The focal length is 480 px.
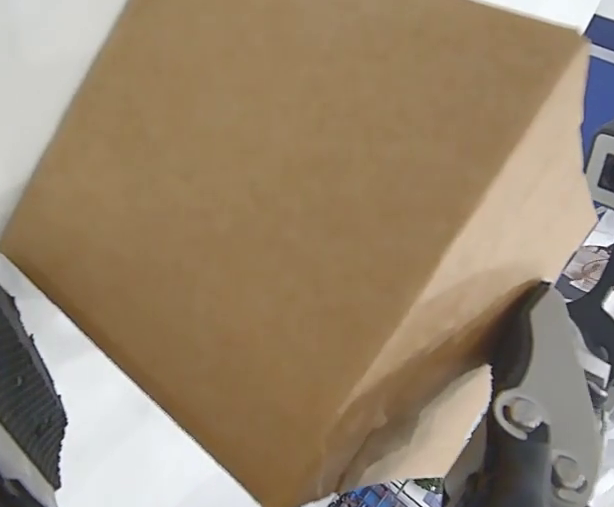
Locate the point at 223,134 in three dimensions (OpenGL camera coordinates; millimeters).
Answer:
(-14, 21, -83)

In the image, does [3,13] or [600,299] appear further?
[600,299]

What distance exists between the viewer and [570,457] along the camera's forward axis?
82 mm

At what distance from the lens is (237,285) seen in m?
0.079

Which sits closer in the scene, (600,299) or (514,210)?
(514,210)

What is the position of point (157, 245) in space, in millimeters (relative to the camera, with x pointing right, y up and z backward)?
(-27, 1, -85)

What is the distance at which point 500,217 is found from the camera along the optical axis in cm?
7.9

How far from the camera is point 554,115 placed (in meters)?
0.076

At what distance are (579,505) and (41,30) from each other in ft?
0.405

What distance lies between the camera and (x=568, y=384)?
9.5 centimetres

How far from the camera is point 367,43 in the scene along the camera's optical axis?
0.079m

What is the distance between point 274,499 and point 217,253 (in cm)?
4.1

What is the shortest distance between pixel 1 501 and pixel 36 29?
79 mm

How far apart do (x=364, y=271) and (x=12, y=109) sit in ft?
0.240

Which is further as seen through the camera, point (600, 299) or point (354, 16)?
point (600, 299)

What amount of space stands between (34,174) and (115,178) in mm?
24

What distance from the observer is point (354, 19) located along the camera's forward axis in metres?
0.080

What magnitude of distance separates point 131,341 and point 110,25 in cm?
6.4

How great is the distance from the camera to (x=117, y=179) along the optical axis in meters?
0.089

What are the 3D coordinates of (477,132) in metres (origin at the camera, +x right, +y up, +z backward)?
(0.025, 0.018, -0.072)

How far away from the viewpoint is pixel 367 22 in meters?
0.080
